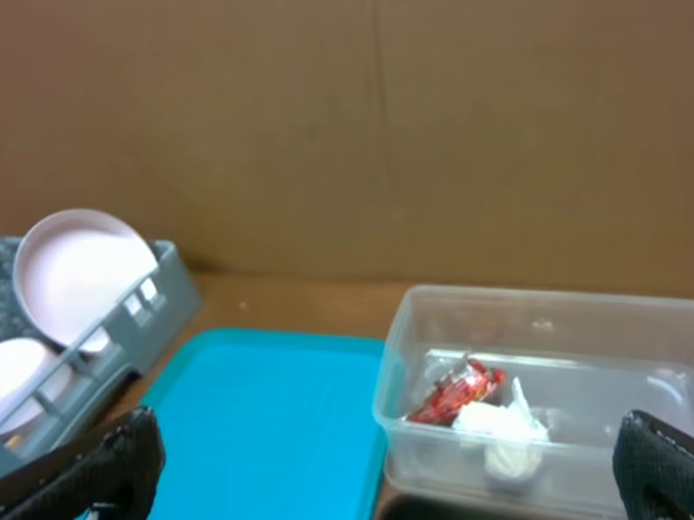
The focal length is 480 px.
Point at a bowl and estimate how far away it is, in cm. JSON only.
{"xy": [84, 260], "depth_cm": 60.6}
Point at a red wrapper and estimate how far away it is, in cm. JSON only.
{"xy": [472, 381], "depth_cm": 51.8}
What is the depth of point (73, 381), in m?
0.529
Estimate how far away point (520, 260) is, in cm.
65.5
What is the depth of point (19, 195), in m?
0.816
